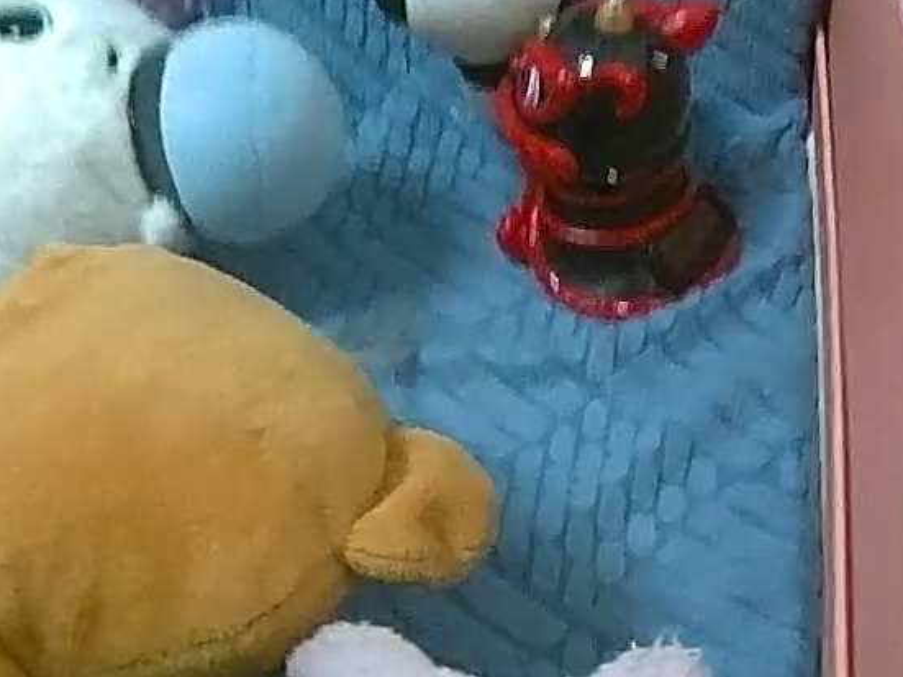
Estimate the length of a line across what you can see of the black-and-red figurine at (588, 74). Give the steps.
True size: about 7.3 cm
Edge pixels: (495, 122), (720, 9)
Apparent size = sqrt((720 - 495)^2 + (122 - 9)^2) = 252 px
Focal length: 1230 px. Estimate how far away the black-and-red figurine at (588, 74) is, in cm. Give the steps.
Depth = focal length * true size / apparent size = 1230 * 7.3 / 252 = 35.6 cm
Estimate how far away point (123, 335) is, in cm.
21.9
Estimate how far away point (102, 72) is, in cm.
30.8
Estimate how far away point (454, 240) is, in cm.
39.0
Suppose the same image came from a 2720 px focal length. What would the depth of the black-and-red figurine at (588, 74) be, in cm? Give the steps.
Depth = focal length * true size / apparent size = 2720 * 7.3 / 252 = 78.8 cm
